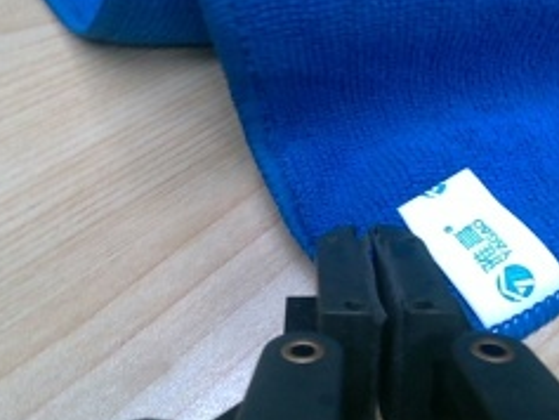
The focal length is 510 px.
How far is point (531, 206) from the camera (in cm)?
12.4
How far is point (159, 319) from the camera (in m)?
0.114
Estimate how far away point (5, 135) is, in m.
0.137
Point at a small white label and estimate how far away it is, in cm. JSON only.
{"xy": [503, 270], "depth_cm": 11.6}
